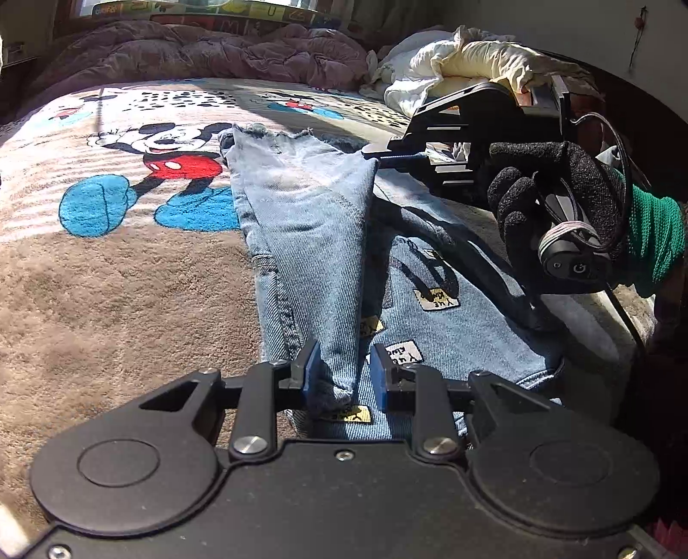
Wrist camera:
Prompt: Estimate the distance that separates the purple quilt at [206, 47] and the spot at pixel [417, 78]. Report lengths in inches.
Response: 36.0

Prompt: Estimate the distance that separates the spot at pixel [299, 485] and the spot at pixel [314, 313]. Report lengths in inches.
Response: 4.6

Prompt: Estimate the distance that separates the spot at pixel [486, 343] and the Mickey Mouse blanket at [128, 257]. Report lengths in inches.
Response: 9.5

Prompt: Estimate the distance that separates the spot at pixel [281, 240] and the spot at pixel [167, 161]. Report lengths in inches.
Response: 8.7

